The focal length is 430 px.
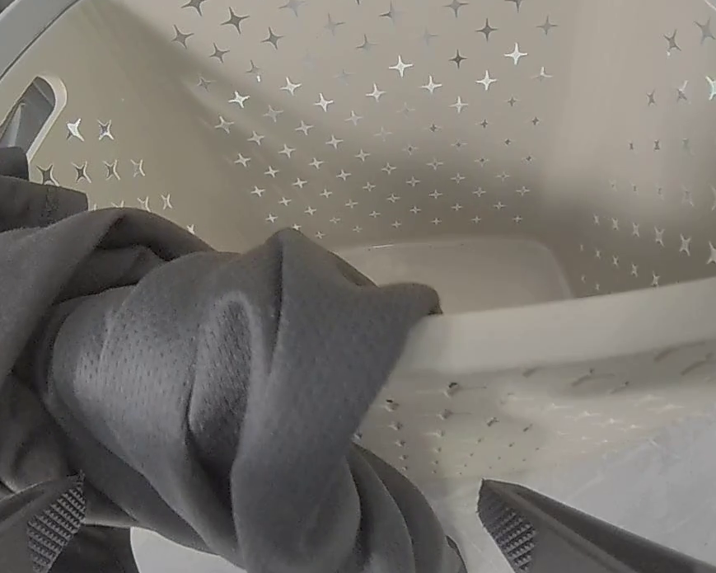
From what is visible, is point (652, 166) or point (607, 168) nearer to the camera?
point (652, 166)

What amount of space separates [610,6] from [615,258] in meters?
0.180

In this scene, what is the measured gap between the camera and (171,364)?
0.226 feet

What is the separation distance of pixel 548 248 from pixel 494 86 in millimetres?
197

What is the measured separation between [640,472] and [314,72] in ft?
1.361

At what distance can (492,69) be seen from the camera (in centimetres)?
27.9

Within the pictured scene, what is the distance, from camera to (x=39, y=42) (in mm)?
179

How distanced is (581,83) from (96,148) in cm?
33.4

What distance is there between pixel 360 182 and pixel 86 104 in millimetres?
241

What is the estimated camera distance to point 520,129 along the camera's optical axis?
0.325 meters

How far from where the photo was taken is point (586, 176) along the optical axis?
1.082 ft

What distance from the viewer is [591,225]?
347 millimetres

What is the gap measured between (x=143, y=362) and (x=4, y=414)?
36 mm

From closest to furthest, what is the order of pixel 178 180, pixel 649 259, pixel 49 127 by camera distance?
pixel 49 127 < pixel 649 259 < pixel 178 180

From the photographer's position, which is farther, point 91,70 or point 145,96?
point 145,96

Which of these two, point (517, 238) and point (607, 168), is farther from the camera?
point (517, 238)

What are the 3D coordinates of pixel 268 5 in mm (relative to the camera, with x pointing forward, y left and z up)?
(233, 50, 177)

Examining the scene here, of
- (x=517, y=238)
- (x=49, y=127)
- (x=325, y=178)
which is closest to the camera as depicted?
(x=49, y=127)

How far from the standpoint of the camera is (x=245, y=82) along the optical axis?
282mm

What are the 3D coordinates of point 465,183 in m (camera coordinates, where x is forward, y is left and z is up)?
(0.387, -0.099, 0.093)

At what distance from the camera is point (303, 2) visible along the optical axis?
0.766ft

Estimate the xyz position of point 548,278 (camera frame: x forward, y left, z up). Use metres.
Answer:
(0.421, -0.191, 0.007)

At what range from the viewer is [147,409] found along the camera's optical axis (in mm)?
68
